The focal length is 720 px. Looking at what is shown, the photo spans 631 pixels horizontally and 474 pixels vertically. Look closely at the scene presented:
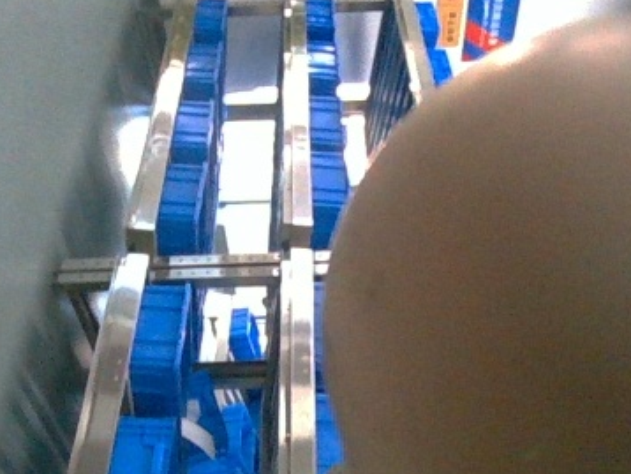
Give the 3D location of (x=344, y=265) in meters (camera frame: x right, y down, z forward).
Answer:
(0.003, 0.003, 0.074)

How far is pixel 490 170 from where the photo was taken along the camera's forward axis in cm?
6.2

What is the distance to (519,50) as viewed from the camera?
0.234ft

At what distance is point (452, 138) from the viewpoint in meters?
0.066

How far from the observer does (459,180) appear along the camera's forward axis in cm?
6.4

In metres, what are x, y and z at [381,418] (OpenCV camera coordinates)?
(0.006, 0.017, 0.066)

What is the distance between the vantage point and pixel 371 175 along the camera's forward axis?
0.077 metres

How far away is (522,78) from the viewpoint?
0.215 feet

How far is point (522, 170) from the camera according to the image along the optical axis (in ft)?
0.199

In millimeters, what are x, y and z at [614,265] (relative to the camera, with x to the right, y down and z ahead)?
(23, 2, 55)

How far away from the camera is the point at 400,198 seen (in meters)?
0.068

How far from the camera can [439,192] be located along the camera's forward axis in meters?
0.065

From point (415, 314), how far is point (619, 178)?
21 mm
